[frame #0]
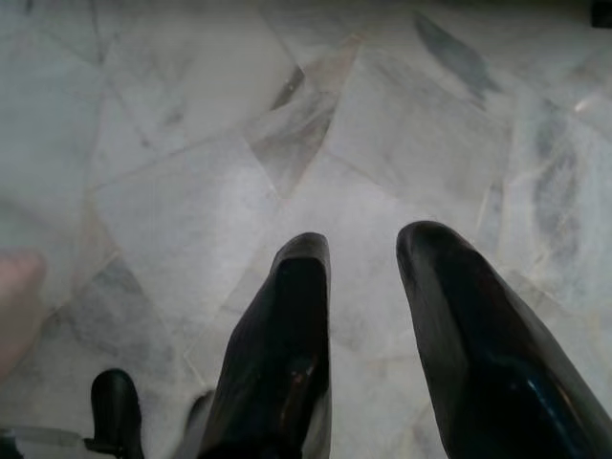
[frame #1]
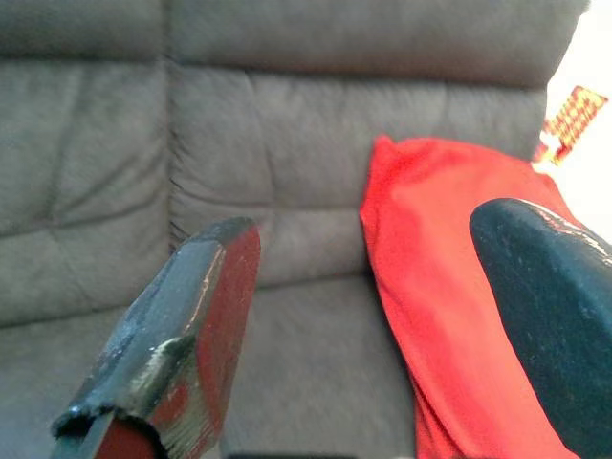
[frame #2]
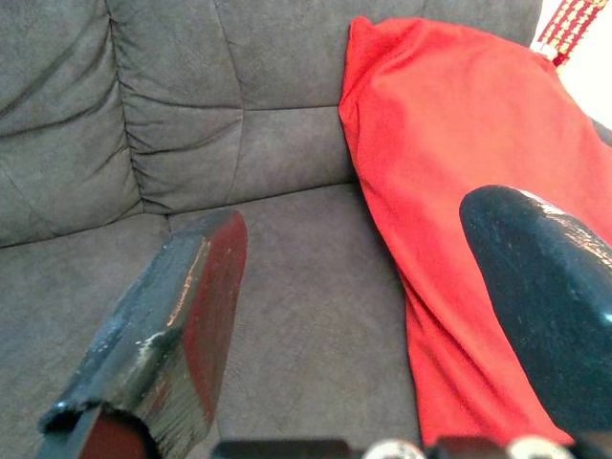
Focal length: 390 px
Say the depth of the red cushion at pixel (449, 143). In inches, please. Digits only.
18.1
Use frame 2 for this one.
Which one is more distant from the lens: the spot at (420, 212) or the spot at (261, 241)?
spot at (261, 241)
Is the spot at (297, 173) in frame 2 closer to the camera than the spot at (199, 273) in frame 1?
No
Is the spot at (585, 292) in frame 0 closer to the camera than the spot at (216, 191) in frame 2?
No
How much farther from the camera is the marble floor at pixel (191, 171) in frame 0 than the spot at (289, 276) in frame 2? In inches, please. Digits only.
9.5
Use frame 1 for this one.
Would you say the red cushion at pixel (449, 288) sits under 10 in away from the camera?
No
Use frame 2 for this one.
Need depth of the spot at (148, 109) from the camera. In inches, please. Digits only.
18.8
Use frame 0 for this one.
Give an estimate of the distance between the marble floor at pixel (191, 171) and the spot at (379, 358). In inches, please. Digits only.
18.4
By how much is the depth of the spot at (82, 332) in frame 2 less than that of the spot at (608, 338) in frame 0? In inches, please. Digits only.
11.7
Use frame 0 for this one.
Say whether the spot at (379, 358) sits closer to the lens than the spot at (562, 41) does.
Yes
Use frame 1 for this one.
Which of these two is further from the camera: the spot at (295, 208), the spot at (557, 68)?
spot at (557, 68)
